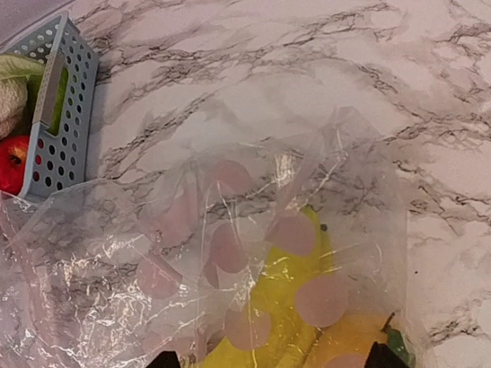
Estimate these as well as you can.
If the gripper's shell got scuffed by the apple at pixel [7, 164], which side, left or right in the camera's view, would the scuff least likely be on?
right
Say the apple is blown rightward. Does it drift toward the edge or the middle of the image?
the middle
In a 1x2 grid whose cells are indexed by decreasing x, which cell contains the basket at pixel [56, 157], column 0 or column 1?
column 1
